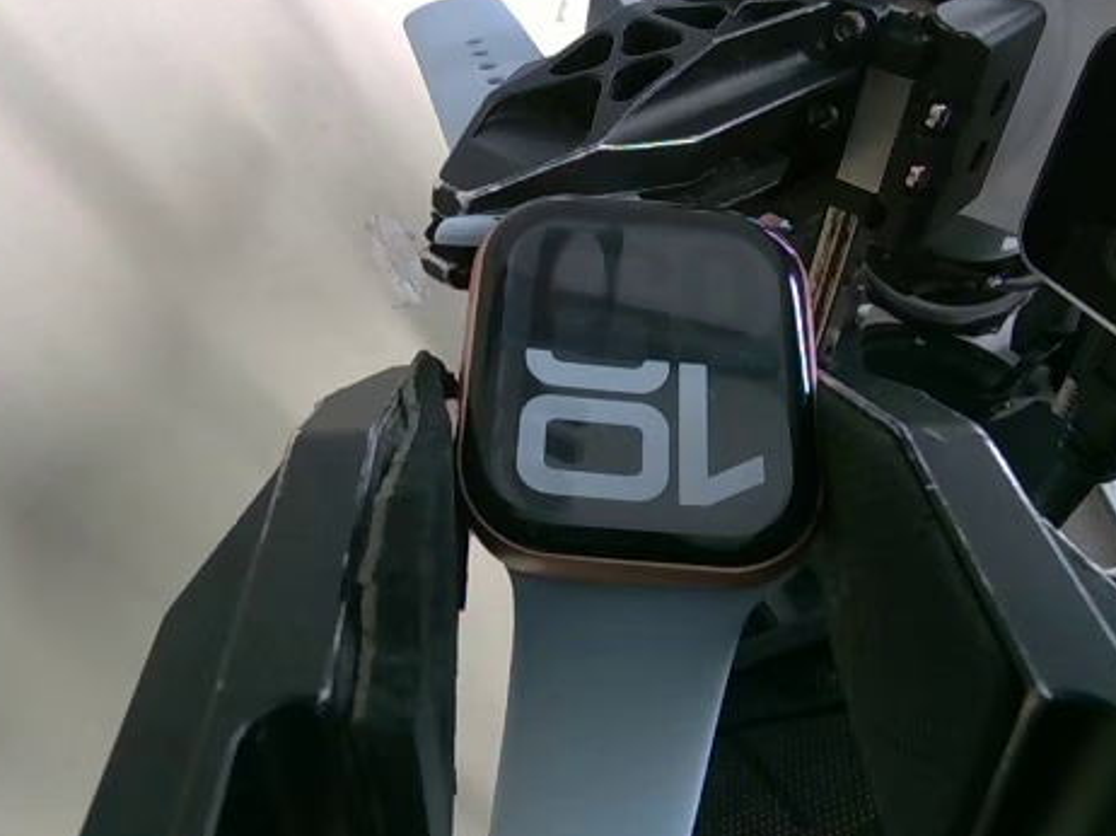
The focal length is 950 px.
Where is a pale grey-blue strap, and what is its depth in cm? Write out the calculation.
Position in the image: (595, 730)
Edges: (502, 737), (706, 760)
Apparent span = sqrt((706 - 502)^2 + (760 - 737)^2) = 205 px
Actual span ≈ 2.1 cm
Depth = focal length * actual span / apparent span = 950 * 2.1 / 205 = 9.7 cm
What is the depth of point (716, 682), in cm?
9.2
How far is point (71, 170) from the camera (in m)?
0.16
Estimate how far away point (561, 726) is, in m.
0.09
